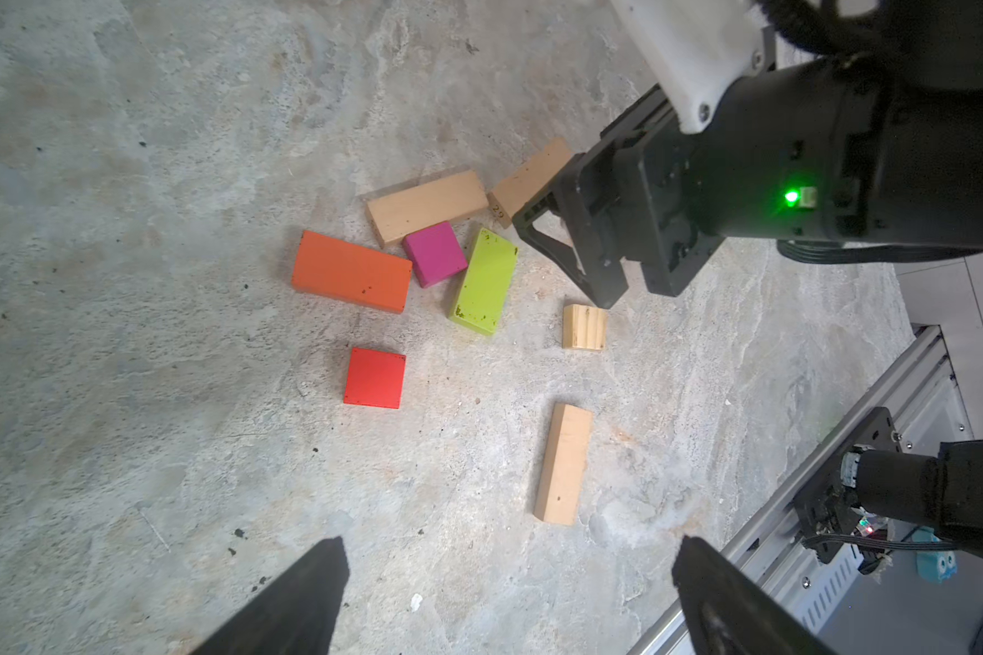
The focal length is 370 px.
Suppose the photo is turned upside down. Does the magenta cube at (432, 246) end up nearer the bottom than the red cube at (372, 385)? Format: JSON

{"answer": "yes"}

Reading the image from right to left, which do you come to first, the red cube at (372, 385) or the small tan block at (572, 420)? Format: JSON

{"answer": "the small tan block"}

